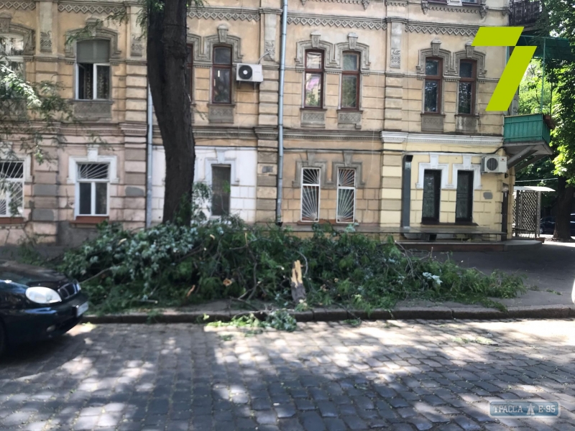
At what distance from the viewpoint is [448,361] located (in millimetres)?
5812

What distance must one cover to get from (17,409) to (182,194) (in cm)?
555

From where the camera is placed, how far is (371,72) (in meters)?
16.7

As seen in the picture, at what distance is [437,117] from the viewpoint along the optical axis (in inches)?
676

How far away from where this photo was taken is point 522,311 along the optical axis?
854 centimetres

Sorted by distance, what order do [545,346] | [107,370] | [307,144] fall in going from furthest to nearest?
[307,144]
[545,346]
[107,370]

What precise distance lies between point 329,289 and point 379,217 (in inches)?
340

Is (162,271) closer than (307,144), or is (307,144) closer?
(162,271)

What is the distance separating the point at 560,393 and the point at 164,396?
3.87 m

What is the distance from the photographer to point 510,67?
56.2 ft

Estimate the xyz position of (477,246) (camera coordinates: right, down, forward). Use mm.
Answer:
(6716, 1079, 17297)

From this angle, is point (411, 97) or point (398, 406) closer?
point (398, 406)

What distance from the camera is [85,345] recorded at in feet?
20.8

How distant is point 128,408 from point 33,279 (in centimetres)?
242

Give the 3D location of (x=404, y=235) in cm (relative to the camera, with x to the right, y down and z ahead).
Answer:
(403, 68, 1691)

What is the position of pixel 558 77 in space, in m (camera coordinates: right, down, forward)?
(9.56, -4.85, 17.25)

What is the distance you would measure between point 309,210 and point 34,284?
11651mm

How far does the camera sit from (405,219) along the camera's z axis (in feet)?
55.9

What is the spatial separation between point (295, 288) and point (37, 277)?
4083mm

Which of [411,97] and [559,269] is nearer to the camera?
[559,269]

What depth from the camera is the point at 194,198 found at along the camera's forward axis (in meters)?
9.72

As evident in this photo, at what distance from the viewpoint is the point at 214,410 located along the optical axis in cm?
436

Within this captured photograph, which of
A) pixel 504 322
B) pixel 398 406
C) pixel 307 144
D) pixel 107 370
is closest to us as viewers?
pixel 398 406
